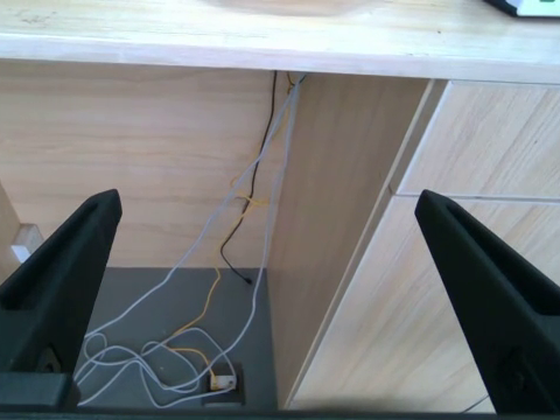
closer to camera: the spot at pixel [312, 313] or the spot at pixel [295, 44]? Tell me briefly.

The spot at pixel [295, 44].

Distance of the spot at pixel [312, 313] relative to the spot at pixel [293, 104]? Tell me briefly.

Around 44.8 centimeters.

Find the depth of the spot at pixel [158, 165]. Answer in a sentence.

That's 99.6 centimeters.

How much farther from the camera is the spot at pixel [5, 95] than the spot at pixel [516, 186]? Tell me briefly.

43.0 centimeters, approximately.

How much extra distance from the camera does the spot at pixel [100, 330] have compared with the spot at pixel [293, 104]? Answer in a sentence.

The gap is 27.0 centimeters.

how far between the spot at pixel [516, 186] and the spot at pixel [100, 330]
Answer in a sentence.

I get 114.0 centimeters.

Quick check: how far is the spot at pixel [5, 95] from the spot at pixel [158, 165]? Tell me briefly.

Best guess: 37.2 centimeters.

